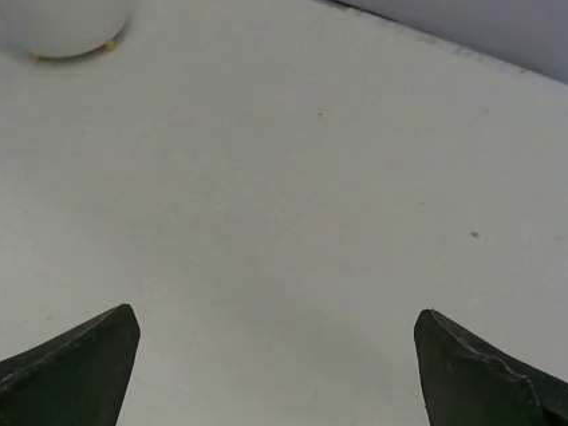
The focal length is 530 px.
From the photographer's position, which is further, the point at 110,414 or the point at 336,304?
the point at 336,304

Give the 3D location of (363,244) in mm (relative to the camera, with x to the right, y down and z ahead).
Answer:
(70, 28, 457)

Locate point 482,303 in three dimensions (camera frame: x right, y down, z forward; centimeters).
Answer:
(16.1, 7.3, 41.6)

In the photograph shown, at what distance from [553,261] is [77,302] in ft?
1.33

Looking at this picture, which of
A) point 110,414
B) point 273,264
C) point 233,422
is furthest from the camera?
point 273,264

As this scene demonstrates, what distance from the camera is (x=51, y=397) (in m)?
0.10

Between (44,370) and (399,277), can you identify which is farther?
(399,277)

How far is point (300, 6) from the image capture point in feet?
2.20

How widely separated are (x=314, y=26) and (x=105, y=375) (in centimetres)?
58.8

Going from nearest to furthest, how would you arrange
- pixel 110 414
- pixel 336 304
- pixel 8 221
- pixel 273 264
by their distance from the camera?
pixel 110 414 → pixel 336 304 → pixel 273 264 → pixel 8 221

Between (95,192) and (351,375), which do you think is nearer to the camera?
(351,375)

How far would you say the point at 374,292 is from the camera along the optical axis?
428 mm

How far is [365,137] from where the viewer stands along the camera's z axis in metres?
0.53

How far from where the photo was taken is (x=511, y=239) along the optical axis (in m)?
0.45

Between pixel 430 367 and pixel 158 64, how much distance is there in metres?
0.56

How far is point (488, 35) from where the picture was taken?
62.6 centimetres

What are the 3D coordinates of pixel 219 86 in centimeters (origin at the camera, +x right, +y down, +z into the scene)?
(-7.1, -13.7, 59.2)

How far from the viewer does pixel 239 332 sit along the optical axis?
0.41 metres

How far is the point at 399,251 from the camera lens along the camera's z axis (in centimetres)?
45.1

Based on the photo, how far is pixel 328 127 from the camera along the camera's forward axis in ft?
1.78

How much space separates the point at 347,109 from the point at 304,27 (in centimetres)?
14.8

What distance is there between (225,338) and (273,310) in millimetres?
45

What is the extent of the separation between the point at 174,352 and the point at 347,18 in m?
0.45
